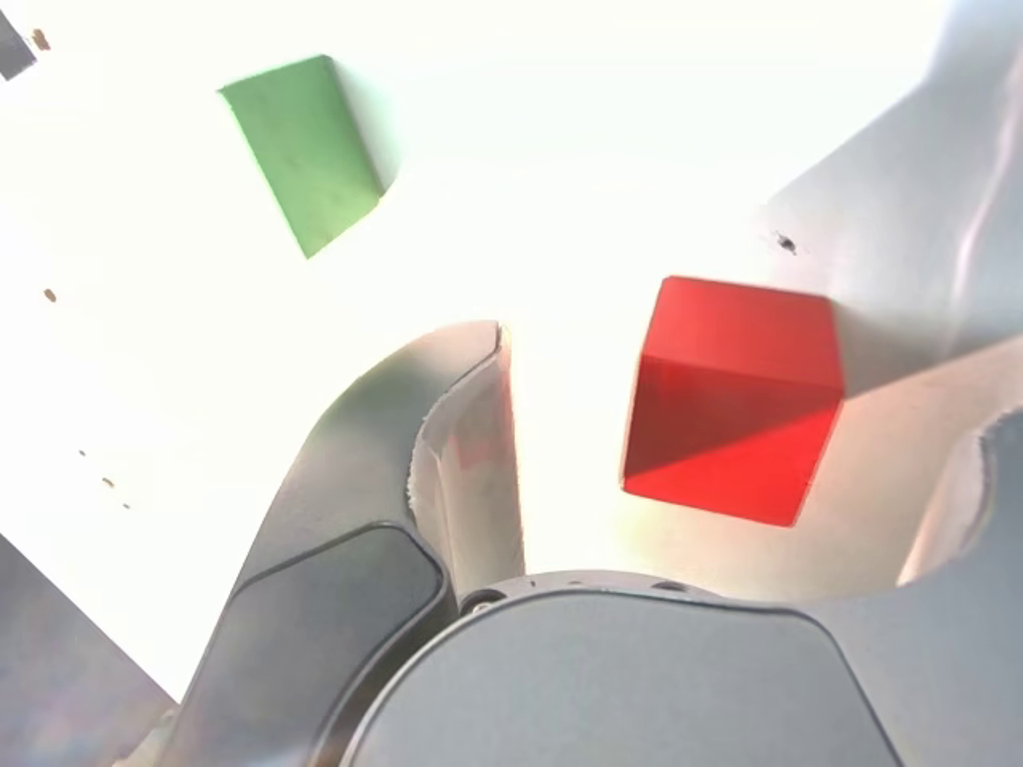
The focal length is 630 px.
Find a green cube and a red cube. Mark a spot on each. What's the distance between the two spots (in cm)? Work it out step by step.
Green cube: at (306, 152), depth ≈ 14.3 cm
Red cube: at (736, 401), depth ≈ 11.6 cm
Gap in the image plane ≈ 10.6 cm
Depth gap = 14.3 - 11.6 = 2.7 cm
Straight-line distance = √(gap in the image plane² + depth gap²) = √(10.6² + 2.7²) = 10.9 cm
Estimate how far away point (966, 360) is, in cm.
14.4
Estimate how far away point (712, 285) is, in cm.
15.0
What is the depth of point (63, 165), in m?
0.203
